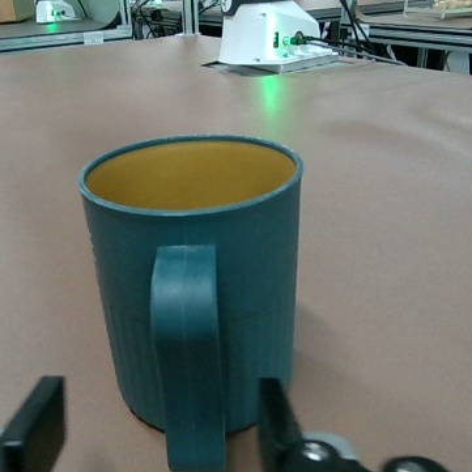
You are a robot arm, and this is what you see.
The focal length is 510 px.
A gripper closing on the cup located at (x=195, y=280) needs an opening of about 70 millimetres.
The length of the cup located at (x=195, y=280) is about 130 millimetres.
The cup located at (x=195, y=280) lies at roughly 142 millimetres from the camera.
